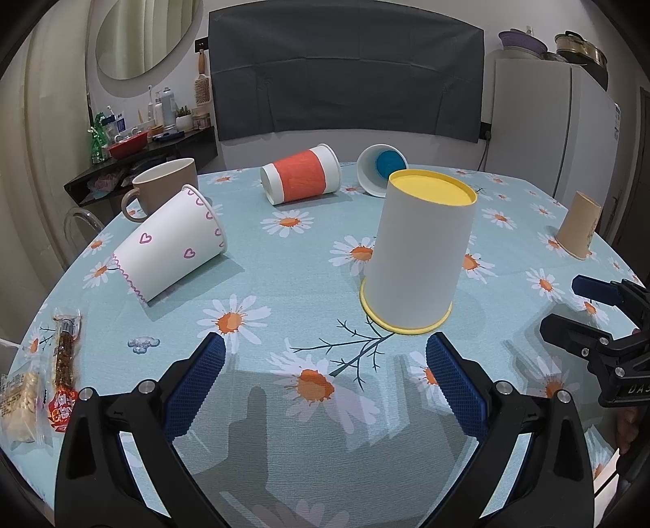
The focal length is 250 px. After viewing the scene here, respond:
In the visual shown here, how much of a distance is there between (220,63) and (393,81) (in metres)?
0.686

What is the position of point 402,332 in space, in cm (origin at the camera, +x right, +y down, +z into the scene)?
(5.2, 4.5, 15.7)

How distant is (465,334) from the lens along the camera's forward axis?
0.502 ft

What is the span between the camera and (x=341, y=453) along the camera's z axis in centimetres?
9.9

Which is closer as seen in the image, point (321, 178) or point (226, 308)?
point (226, 308)

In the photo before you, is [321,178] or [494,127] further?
[494,127]

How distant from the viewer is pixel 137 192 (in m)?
0.252

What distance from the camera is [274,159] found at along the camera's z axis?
0.958m

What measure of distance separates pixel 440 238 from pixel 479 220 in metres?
0.239

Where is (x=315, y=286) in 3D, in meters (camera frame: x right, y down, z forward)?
(-0.006, 0.017, 0.196)

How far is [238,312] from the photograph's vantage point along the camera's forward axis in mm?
174

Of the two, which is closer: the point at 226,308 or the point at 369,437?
the point at 369,437

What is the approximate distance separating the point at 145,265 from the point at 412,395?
203 millimetres

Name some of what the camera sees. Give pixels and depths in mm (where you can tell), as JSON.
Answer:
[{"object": "red-banded cup", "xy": [303, 175], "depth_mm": 291}, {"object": "red bowl", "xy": [134, 146], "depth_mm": 616}, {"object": "brown mug", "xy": [163, 187], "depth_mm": 260}, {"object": "fridge", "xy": [569, 134]}, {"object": "heart-print cup", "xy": [173, 244], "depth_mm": 168}]

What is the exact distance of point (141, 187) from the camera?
24.9 cm

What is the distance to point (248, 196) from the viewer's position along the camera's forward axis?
34.4cm

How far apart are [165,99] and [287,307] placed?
106.5cm

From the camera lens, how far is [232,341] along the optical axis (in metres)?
0.153
